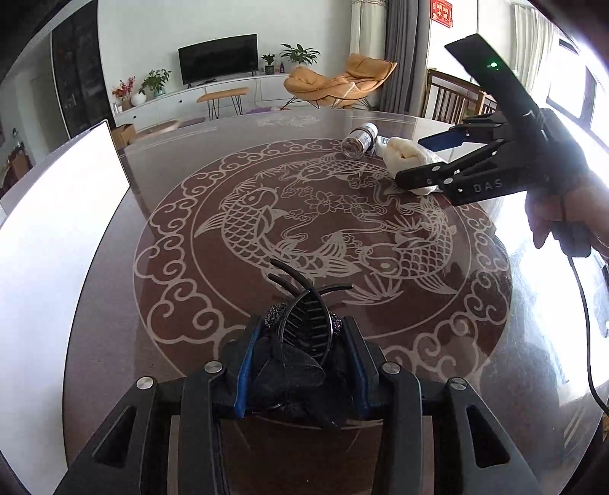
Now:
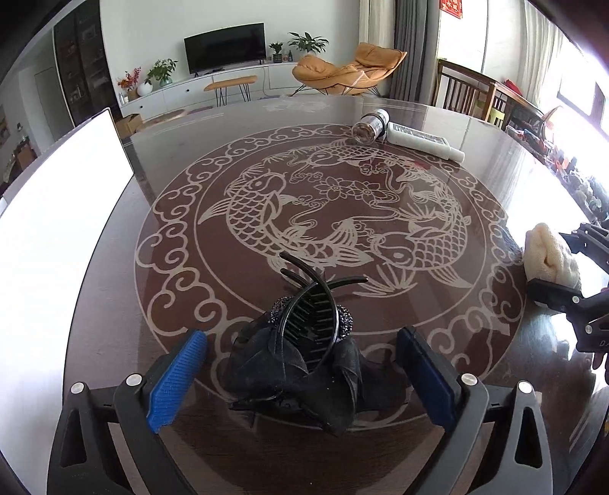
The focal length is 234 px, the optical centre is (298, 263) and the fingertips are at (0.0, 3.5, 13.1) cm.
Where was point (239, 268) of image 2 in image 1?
[235, 279]
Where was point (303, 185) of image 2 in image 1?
[294, 199]
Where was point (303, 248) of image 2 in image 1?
[295, 260]
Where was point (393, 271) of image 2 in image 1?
[380, 280]
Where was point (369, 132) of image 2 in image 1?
[358, 146]
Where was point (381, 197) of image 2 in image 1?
[369, 210]
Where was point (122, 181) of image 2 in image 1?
[120, 193]
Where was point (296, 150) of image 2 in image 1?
[287, 165]
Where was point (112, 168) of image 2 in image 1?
[109, 179]
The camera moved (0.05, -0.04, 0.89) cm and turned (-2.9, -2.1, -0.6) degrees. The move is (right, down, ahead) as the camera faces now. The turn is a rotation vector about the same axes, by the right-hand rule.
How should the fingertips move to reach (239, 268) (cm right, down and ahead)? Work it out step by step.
Same point in image 1: (235, 279)
Lens distortion: small
With the camera's turn undone = (235, 279) rotated by (2.9, 2.1, 0.6) degrees = (244, 266)
Parallax in x = 244 − 239 = 5 px, too small to triangulate
Depth by eye ≈ 14.1 cm
Right of the camera = (x − centre x) × depth / focal length = (239 − 298) × 14.1 / 234 = -3.6 cm
Down from the camera = (y − centre y) × depth / focal length = (268 − 263) × 14.1 / 234 = 0.3 cm
From the fingertips = (right, down, depth) − fingertips = (-3.6, 0.3, 14.1) − (0.0, 3.5, 13.1) = (-3.6, -3.2, 1.0) cm
Between the fingers? no
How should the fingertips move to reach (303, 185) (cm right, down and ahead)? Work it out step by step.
Same point in image 1: (294, 199)
Lens distortion: small
With the camera's turn undone = (294, 199) rotated by (2.9, 2.1, 0.6) degrees = (303, 186)
Parallax in y = 186 − 185 = 1 px, too small to triangulate
Depth by eye ≈ 19.1 cm
Right of the camera ≈ 0.4 cm
Down from the camera ≈ -6.6 cm
From the fingertips = (right, down, depth) − fingertips = (0.4, -6.6, 19.1) − (0.0, 3.5, 13.1) = (0.4, -10.1, 6.0) cm
Between the fingers? no
